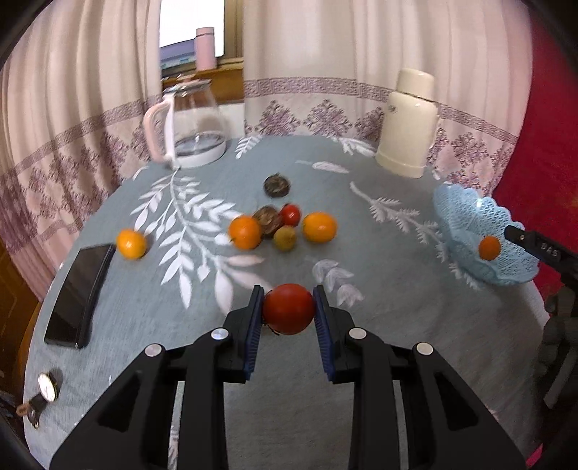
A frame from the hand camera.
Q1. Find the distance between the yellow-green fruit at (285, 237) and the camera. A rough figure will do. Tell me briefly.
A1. Looks like 25 cm.

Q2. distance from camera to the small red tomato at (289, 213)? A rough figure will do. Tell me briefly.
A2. The camera is 28 cm from the small red tomato at (289, 213).

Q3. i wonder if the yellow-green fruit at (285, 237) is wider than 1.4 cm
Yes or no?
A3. yes

